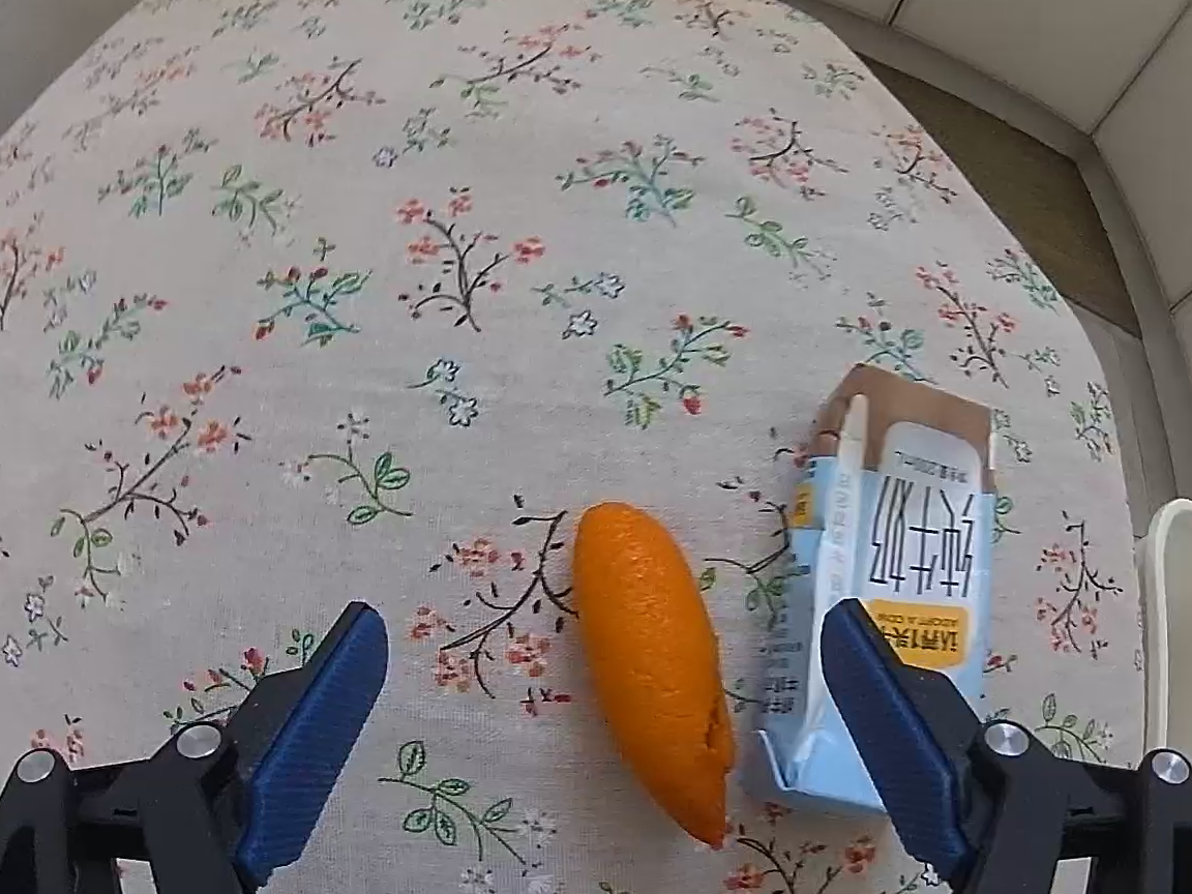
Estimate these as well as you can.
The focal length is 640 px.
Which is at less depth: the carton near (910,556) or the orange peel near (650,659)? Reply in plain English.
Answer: Between the carton near (910,556) and the orange peel near (650,659), the one closer to the camera is the orange peel.
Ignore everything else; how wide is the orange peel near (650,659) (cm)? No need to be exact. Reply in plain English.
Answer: The orange peel near (650,659) measures 3cm across.
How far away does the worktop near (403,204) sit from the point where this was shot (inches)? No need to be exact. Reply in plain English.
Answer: The worktop near (403,204) is at a depth of 8in.
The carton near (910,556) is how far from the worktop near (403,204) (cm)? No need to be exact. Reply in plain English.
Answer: The 3D distance between the worktop near (403,204) and the carton near (910,556) comes to 20cm.
